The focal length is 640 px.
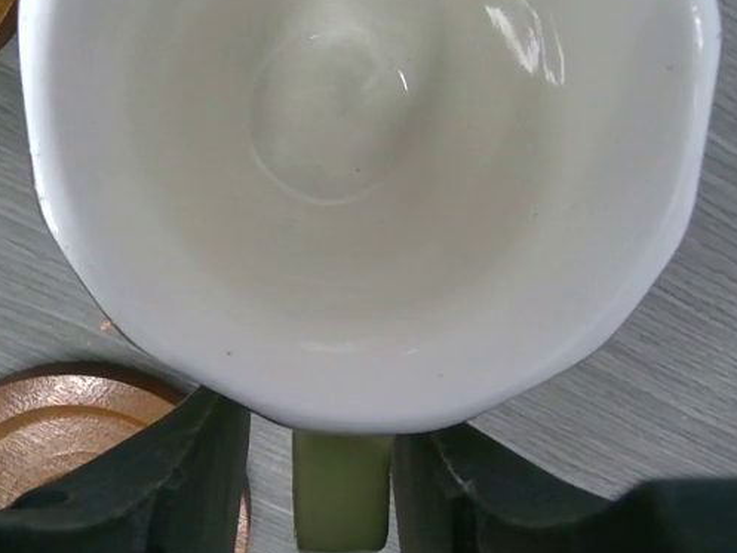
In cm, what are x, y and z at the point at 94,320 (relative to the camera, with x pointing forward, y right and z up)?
(19.8, -8.7, -1.4)

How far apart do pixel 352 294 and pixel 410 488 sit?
0.04m

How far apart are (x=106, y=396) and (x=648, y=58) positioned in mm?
173

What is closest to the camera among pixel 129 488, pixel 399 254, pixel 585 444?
pixel 129 488

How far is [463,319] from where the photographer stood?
0.09m

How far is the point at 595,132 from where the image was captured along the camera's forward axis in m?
0.09

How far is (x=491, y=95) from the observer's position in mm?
106

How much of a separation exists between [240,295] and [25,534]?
5.0cm

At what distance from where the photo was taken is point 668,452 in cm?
23.3

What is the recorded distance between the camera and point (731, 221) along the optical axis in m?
0.21

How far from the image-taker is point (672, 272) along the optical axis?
0.22m

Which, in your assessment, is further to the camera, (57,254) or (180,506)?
(57,254)

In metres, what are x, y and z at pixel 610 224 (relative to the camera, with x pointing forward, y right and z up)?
(0.088, 0.032, 0.007)

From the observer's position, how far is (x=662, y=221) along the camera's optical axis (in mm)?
85

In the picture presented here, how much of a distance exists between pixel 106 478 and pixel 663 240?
3.09 inches

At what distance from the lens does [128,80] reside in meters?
0.09

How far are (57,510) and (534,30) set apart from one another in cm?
8.8

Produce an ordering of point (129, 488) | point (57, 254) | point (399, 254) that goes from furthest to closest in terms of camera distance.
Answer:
point (57, 254), point (399, 254), point (129, 488)

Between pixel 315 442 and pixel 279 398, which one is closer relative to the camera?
pixel 279 398

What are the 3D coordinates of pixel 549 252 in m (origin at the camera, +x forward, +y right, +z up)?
(0.092, 0.025, 0.003)

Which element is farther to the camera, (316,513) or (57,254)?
(57,254)

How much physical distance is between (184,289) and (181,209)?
0.01 meters

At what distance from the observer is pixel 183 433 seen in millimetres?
99
